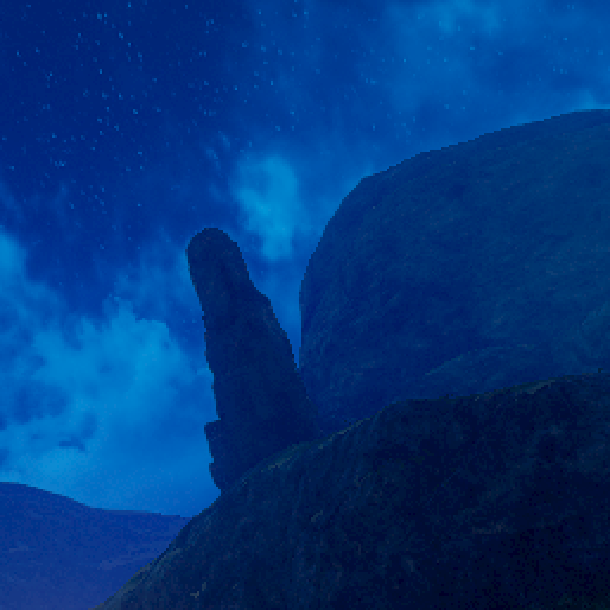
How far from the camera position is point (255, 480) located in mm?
57685

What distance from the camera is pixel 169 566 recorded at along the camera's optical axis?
57098 millimetres

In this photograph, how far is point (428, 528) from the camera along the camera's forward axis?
3810 centimetres

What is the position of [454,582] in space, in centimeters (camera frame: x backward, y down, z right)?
(-3522, 1238, 621)

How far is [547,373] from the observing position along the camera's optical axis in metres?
81.5

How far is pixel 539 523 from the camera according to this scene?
1400 inches

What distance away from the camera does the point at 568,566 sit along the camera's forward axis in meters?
33.3

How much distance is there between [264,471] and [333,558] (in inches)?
700

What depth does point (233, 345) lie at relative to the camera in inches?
3003

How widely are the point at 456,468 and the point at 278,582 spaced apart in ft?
45.6

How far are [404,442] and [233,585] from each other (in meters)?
14.8

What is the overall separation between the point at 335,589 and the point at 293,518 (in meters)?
10.9

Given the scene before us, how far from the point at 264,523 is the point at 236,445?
67.9 ft

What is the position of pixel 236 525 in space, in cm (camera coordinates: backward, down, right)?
(-5499, 1625, -531)

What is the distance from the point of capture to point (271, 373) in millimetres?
75068

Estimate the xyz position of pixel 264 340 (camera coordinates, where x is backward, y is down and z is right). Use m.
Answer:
(-76.87, 3.72, -4.60)

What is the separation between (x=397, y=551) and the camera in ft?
126
